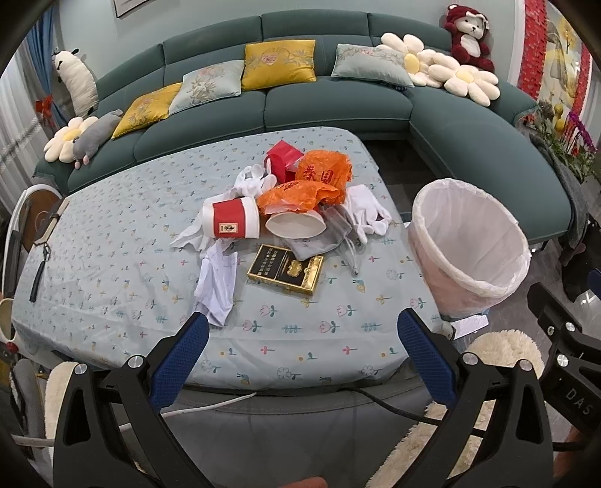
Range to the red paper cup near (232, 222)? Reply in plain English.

Depth: 0.327 m.

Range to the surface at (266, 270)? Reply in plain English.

Depth: 0.309 m.

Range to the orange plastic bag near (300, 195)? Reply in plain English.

Depth: 0.304 m.

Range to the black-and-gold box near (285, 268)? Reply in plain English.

Depth: 0.307 m.

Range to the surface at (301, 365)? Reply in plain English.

Depth: 0.240 m.

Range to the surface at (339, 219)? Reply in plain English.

Depth: 0.332 m.

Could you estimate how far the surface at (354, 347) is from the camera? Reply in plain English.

0.248 m.

